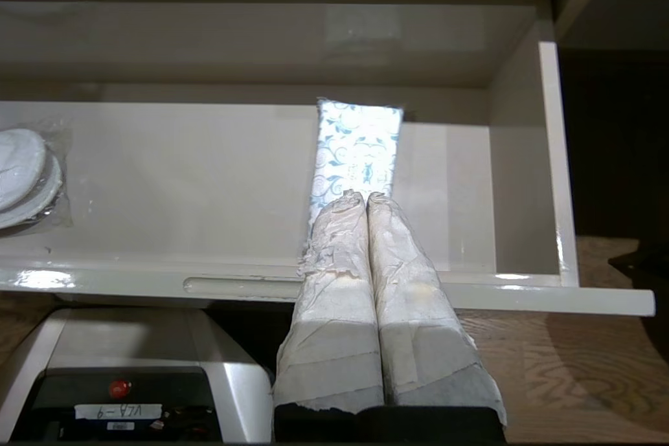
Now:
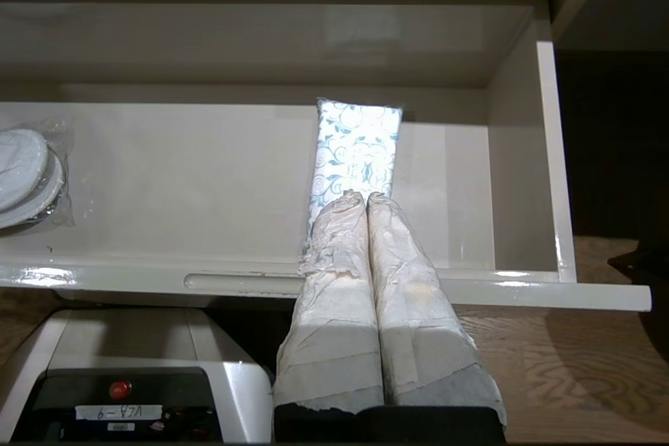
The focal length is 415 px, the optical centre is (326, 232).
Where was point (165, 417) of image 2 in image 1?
[165, 416]
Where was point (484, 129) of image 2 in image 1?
[486, 129]
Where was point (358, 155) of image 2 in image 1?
[359, 155]
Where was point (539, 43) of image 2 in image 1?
[541, 44]
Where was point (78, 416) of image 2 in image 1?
[77, 415]
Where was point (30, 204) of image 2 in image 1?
[28, 204]
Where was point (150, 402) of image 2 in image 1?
[150, 402]
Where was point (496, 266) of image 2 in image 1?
[497, 268]
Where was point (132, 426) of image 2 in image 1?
[131, 426]
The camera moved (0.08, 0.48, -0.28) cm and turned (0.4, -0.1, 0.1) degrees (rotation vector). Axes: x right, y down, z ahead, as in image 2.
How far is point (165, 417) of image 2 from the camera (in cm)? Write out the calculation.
Match in image 1: (165, 416)
Lens distortion: small
Without the rotation = (165, 416) rotated by (-0.4, 0.1, -0.1) degrees = (166, 420)
Shift in y = 420 - 417 = 3 px, too small to triangulate
Depth by eye ≈ 61.8 cm
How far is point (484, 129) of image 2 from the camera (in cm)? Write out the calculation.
Match in image 1: (486, 129)
Lens distortion: small
Without the rotation = (486, 129) rotated by (-0.4, 0.1, -0.1) degrees = (486, 132)
Shift in y = 132 - 129 = 3 px, too small to triangulate
Depth by eye ≈ 55.3 cm
